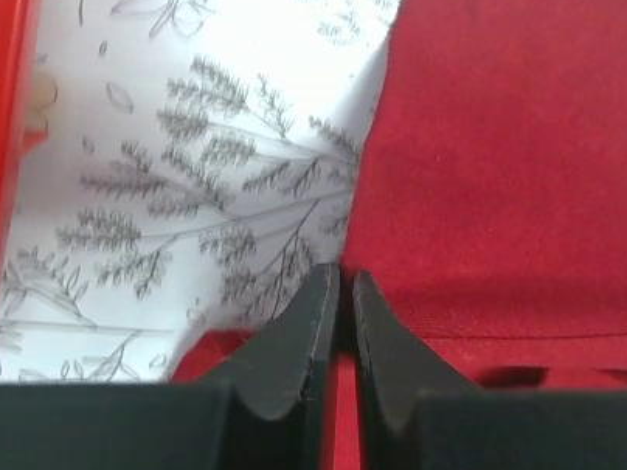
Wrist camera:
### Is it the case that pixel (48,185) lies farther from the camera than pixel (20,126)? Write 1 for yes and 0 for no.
1

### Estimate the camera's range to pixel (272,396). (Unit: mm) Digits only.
75

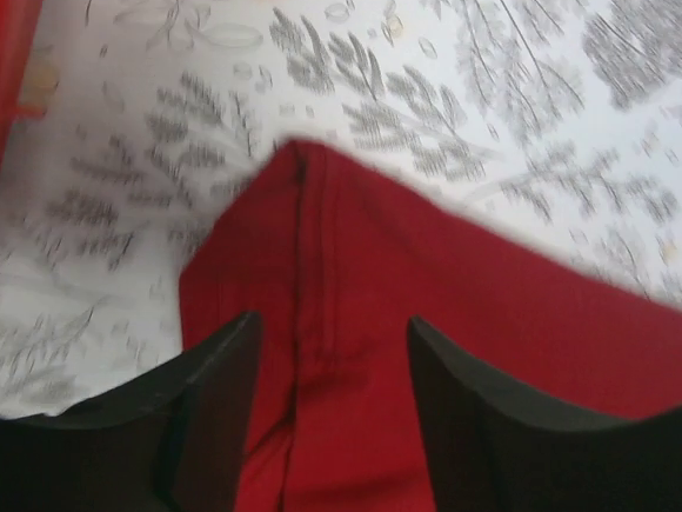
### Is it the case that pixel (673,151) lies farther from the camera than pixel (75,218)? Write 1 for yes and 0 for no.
1

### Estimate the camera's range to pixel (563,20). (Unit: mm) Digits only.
201

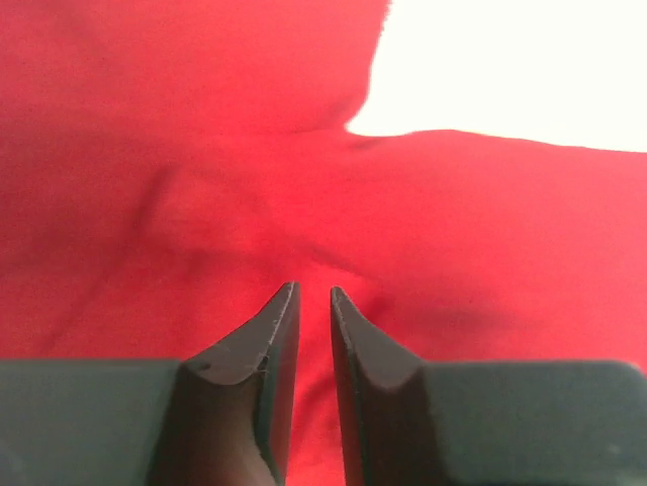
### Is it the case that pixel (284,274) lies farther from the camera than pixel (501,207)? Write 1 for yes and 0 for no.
0

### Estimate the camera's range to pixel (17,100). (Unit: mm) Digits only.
167

